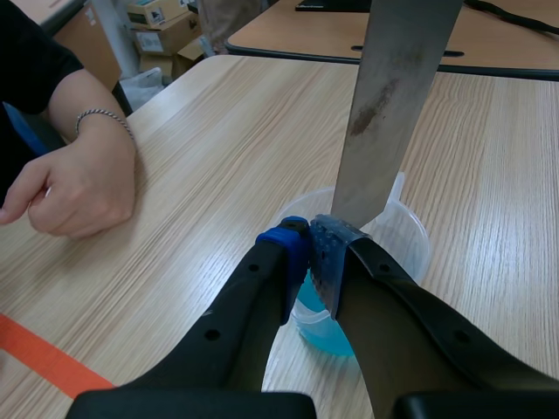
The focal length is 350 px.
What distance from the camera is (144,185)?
0.40 m

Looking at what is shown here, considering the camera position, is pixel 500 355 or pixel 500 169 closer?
pixel 500 355

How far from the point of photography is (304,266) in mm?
115

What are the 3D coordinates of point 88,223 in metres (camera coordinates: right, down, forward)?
(-0.184, 0.007, 0.325)

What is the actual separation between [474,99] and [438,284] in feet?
0.96

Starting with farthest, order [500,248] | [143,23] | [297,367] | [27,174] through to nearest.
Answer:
1. [143,23]
2. [27,174]
3. [500,248]
4. [297,367]

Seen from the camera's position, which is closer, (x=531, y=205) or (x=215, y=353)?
(x=215, y=353)

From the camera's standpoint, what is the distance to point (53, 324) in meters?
0.28

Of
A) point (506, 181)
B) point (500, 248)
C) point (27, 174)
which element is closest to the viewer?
point (500, 248)

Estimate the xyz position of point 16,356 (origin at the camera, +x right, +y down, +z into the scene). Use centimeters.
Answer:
(-21.0, 11.1, 26.9)

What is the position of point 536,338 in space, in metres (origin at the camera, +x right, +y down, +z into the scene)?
(0.174, 0.083, 0.232)

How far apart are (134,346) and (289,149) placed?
10.30 inches

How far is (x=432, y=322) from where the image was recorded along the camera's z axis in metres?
0.07

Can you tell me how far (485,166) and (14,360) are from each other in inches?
18.06

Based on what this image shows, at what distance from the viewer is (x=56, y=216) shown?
0.30m

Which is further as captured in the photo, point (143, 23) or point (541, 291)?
point (143, 23)

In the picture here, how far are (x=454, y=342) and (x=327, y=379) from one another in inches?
7.43

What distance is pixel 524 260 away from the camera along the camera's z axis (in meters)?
0.27

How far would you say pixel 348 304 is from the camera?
0.312 ft

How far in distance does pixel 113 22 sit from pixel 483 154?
2.10m

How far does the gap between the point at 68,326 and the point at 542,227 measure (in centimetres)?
41.0

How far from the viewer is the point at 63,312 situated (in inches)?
11.49

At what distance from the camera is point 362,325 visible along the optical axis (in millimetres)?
90
